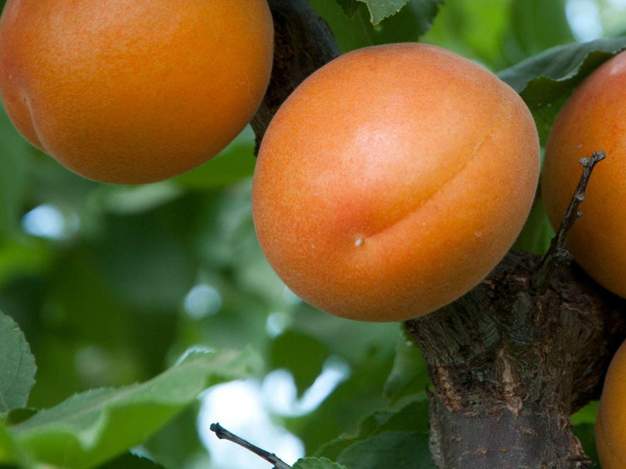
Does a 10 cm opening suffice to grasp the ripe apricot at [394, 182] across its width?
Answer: Yes
